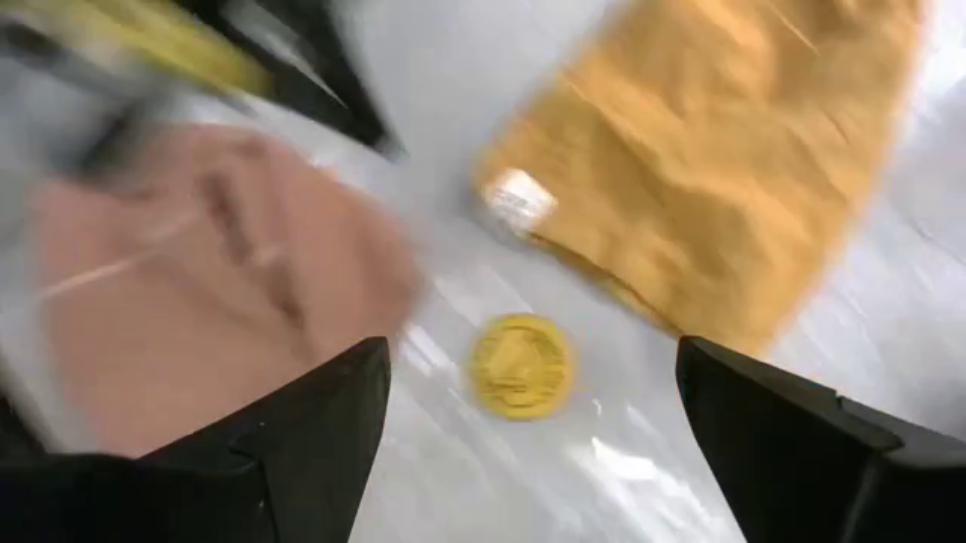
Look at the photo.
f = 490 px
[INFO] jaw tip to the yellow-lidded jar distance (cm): 22.4
